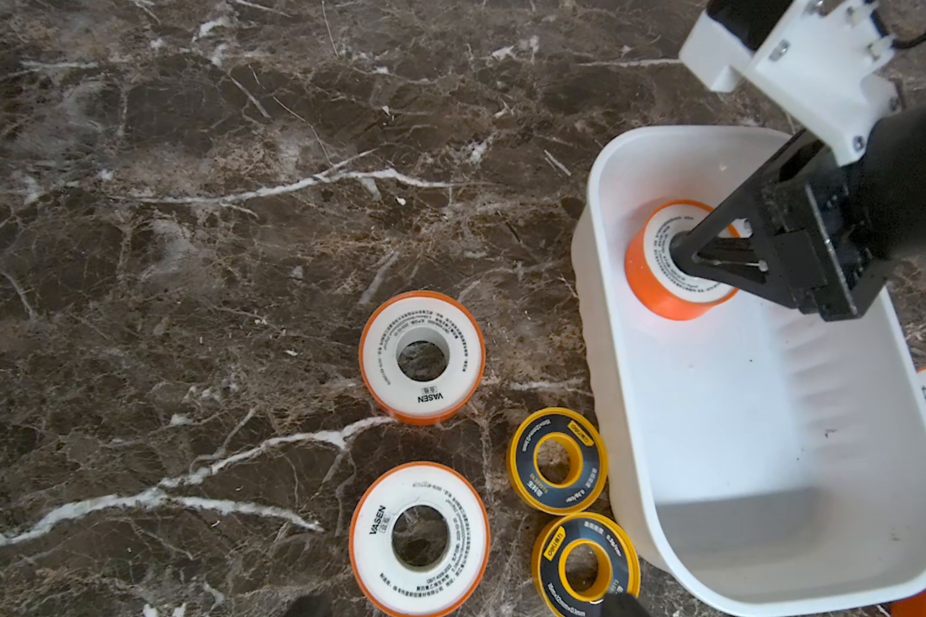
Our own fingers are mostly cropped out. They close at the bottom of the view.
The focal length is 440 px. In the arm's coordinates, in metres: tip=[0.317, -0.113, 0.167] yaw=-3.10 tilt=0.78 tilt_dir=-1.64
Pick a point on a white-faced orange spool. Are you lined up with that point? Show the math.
White-faced orange spool: pixel (420, 540)
Where the gripper would land if lowered vertically: (433, 556)
Gap right in the image ≈ -0.007 m
Gap up in the image ≈ 0.007 m
Image right, in the arm's axes = (cos(yaw), sin(yaw)) = (cos(-3.10), sin(-3.10)) = (-0.999, -0.042)
Image up, in the arm's axes = (-sin(yaw), cos(yaw)) = (0.042, -0.999)
Move = gap right × image right + gap up × image up = -0.007 × (-0.999, -0.042) + 0.007 × (0.042, -0.999) = (0.007, -0.007) m
Goal = tip + move = (0.317, -0.113) + (0.007, -0.007) = (0.324, -0.120) m
Distance to move = √(0.007² + (-0.007)²) = 0.010 m
Lined up (within 0.02 m)? 0.010 < 0.02, so yes
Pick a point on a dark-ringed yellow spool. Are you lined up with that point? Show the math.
Dark-ringed yellow spool: pixel (586, 573)
Where the gripper would land if lowered vertically: (433, 556)
Gap right in the image ≈ 0.088 m
Gap up in the image ≈ -0.011 m
Image right, in the arm's axes = (cos(yaw), sin(yaw)) = (cos(-3.10), sin(-3.10)) = (-0.999, -0.042)
Image up, in the arm's axes = (-sin(yaw), cos(yaw)) = (0.042, -0.999)
Move = gap right × image right + gap up × image up = 0.088 × (-0.999, -0.042) + (-0.011) × (0.042, -0.999) = (-0.088, 0.007) m
Goal = tip + move = (0.317, -0.113) + (-0.088, 0.007) = (0.229, -0.106) m
Distance to move = √((-0.088)² + 0.007²) = 0.088 m
Lined up (within 0.02 m)? 0.088 ≥ 0.02, so no
